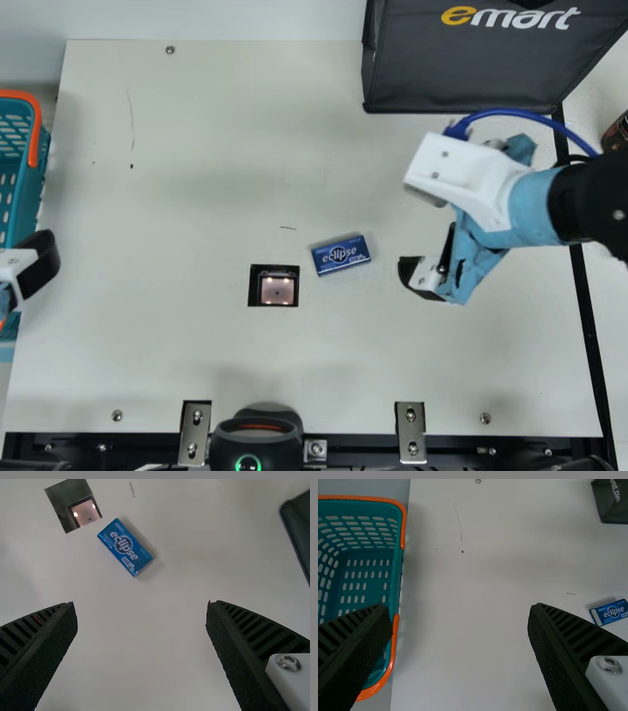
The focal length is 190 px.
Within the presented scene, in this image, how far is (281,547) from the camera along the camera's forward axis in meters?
0.279

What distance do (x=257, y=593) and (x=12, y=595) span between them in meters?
0.359

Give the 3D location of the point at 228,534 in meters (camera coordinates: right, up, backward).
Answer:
(0.107, 0.087, -0.275)

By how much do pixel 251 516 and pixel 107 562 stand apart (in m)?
0.218

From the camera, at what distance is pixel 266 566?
0.280m

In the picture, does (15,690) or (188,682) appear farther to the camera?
(188,682)

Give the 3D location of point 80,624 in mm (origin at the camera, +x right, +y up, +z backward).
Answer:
(-109, -43, -276)

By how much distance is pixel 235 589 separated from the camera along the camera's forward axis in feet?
0.923

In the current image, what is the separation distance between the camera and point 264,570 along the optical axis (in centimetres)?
28.1

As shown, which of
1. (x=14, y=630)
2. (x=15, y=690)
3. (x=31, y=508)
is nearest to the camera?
(x=15, y=690)

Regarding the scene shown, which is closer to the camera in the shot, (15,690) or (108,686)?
(15,690)

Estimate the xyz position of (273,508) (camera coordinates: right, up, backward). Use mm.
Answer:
(172, 126, -274)

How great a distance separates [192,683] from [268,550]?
23.1cm

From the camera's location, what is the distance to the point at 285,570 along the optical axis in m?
0.282

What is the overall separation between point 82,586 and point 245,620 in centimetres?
23.6

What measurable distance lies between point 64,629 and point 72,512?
225 mm

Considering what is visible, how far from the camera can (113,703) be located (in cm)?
28.7

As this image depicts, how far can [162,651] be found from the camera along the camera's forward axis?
28.4 cm

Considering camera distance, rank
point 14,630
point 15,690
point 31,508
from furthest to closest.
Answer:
point 31,508 > point 14,630 > point 15,690

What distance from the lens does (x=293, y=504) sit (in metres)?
0.248

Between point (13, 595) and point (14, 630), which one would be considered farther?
point (13, 595)

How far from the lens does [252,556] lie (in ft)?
0.914

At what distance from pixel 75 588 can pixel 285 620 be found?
31.8 cm
